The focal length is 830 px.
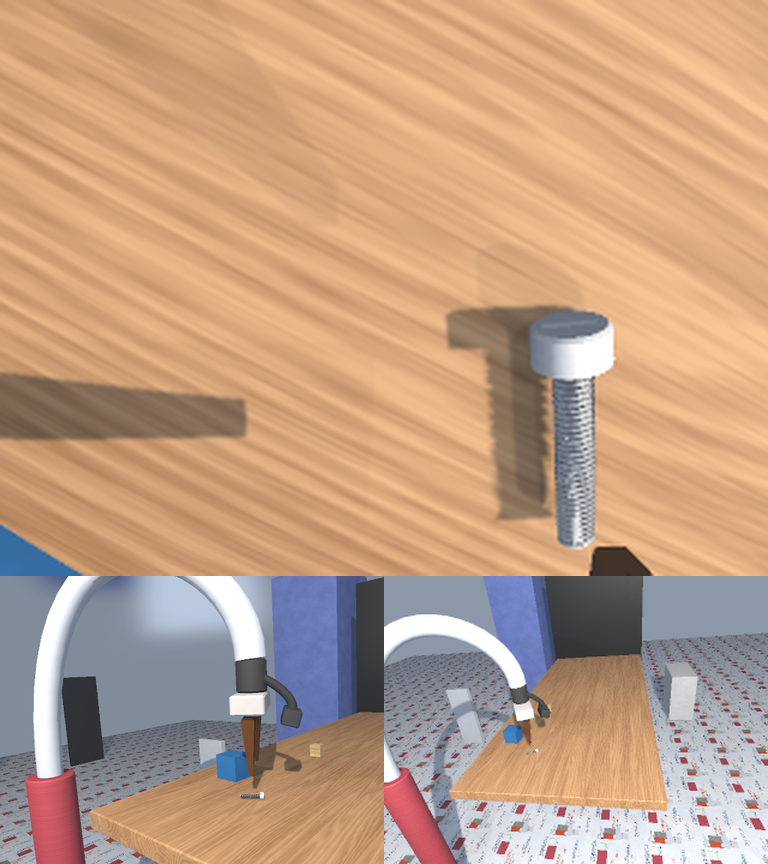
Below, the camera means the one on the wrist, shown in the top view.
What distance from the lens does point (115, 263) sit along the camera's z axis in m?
0.115

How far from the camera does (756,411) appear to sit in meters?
0.117

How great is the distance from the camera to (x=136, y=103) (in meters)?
0.108

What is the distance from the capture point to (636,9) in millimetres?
100

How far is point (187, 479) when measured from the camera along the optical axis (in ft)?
0.412
